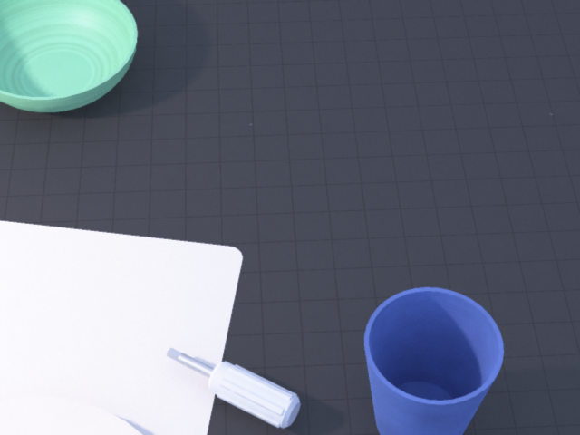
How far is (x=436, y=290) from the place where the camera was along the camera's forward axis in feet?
2.568

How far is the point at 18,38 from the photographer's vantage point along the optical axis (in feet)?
3.496

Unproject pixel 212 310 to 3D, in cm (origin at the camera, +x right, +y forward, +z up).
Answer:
(-6.0, 89.0, -7.2)

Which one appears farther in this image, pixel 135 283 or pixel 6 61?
pixel 6 61

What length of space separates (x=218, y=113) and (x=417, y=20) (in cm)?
22.4

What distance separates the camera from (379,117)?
1.023m

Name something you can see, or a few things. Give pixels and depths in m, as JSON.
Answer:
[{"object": "cup", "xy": [430, 361], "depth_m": 0.830}]

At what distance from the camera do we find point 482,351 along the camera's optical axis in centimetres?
78.3

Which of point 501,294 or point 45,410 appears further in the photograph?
point 501,294

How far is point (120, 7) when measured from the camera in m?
1.046

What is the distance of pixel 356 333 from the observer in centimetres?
87.7

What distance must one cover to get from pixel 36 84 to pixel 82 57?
52 mm

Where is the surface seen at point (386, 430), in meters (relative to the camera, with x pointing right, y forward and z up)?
(0.067, 0.799, -0.148)

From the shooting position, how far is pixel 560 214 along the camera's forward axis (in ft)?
3.129

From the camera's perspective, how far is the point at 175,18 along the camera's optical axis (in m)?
1.105

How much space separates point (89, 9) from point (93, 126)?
5.01 inches

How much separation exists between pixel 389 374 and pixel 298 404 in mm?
68
